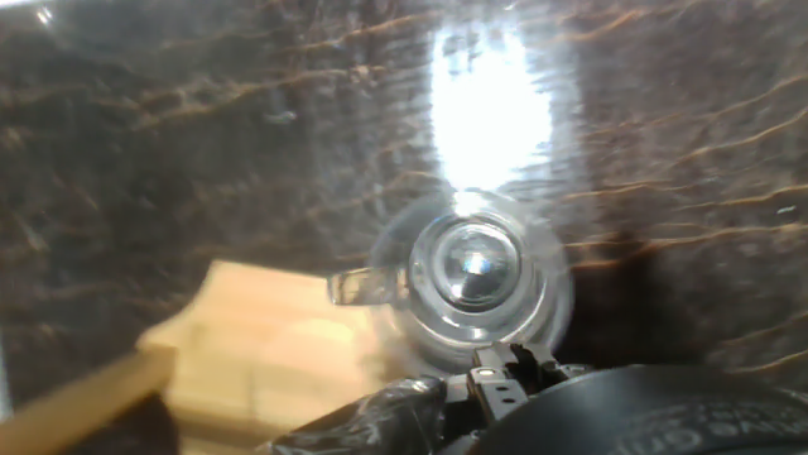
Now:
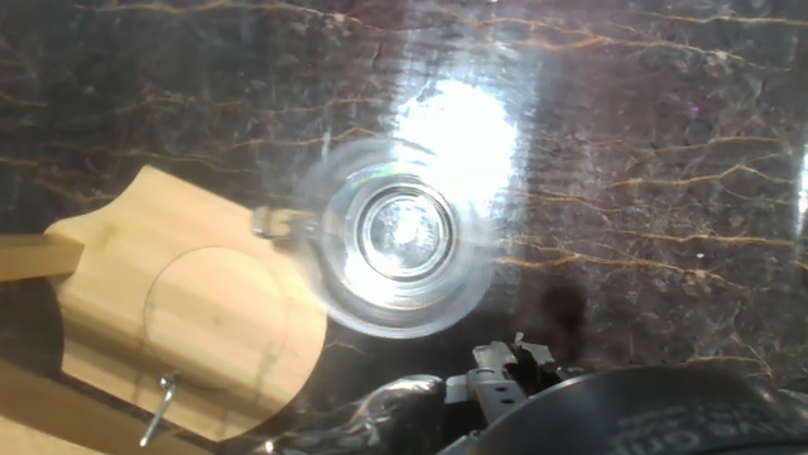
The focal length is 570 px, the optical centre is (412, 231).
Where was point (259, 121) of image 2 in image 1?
[310, 191]
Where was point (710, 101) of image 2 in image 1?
[766, 44]
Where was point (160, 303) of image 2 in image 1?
[265, 387]
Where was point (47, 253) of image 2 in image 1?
[152, 370]
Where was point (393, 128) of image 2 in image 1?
[439, 163]
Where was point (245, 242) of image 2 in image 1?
[326, 309]
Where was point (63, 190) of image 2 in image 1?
[146, 301]
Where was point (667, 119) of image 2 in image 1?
[720, 79]
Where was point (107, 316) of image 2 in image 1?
[220, 410]
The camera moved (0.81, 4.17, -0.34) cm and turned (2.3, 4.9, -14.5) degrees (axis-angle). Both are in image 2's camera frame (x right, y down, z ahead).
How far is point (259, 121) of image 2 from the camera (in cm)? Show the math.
Same point in image 1: (310, 191)
Lens distortion: small
With the camera's turn undone = (310, 191) rotated by (-2.3, -4.9, 14.5) degrees = (270, 182)
Shift in y = 182 - 121 = 61 px
Pixels from centre = 182 - 231 = -49 px
Depth = (focal length * move down - pixels from centre * move ahead) / shift = (570 * 4.17 - (-49) * (-0.34)) / 61 = (2376.9 - 16.66) / 61 = 2360.24 / 61 = 38.7 cm
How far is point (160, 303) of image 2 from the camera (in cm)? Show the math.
Same point in image 1: (265, 387)
Lens distortion: small
With the camera's turn undone = (265, 387) rotated by (-2.3, -4.9, 14.5) degrees = (171, 367)
Shift in y = 367 - 303 = 64 px
Pixels from centre = 367 - 231 = 136 px
Depth = (focal length * move down - pixels from centre * move ahead) / shift = (570 * 4.17 - 136 * (-0.34)) / 64 = (2376.9 - (-46.24)) / 64 = 2423.14 / 64 = 37.9 cm
